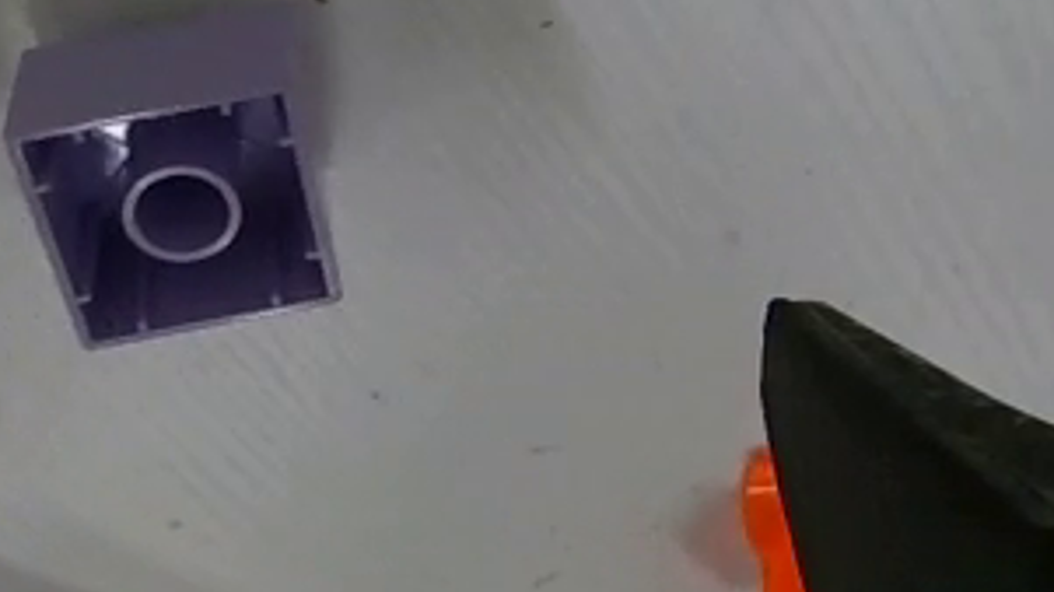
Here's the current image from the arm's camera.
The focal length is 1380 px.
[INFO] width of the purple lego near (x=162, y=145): 3.1 centimeters
